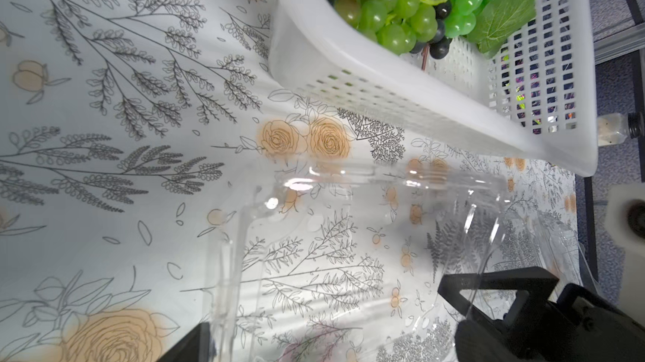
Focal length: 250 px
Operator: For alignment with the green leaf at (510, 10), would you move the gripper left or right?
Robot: right
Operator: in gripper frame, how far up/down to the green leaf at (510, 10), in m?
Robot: 0.126 m up
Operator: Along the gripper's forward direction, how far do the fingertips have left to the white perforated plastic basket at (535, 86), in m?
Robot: 0.246 m
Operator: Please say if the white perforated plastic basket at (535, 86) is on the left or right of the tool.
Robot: right
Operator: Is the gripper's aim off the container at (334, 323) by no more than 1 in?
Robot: no
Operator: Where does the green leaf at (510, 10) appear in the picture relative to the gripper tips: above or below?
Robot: above
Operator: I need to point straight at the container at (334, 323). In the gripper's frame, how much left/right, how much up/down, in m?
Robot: 0.002 m right, 0.085 m down
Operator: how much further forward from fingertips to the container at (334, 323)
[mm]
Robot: 66 mm
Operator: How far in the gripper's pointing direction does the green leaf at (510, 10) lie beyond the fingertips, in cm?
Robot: 25.1 cm
